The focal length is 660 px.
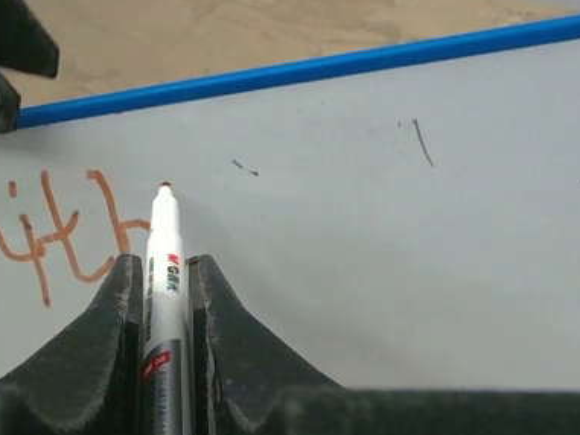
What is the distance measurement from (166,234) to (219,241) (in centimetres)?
8.7

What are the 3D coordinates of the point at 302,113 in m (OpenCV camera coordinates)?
(0.003, -0.034, 0.221)

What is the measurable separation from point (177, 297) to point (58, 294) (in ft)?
0.437

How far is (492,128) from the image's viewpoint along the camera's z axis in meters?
0.222

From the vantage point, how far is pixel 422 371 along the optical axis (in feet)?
0.919

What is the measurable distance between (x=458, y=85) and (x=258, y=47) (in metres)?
0.383

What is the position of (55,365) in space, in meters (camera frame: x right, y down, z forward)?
(-0.035, 0.022, 0.095)

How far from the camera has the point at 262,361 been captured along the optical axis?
101 mm

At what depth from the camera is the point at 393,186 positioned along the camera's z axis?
0.772ft

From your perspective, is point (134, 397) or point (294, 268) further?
point (294, 268)

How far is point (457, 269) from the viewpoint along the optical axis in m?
0.252

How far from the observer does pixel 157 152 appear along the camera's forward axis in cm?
22.5

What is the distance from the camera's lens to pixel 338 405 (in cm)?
4.3

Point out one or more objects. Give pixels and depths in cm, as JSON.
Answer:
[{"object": "marker", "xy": [165, 228], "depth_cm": 16.5}]

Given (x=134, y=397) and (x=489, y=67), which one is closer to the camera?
(x=134, y=397)

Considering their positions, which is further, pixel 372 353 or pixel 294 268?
pixel 372 353

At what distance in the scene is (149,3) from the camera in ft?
2.112

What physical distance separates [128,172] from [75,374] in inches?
5.65
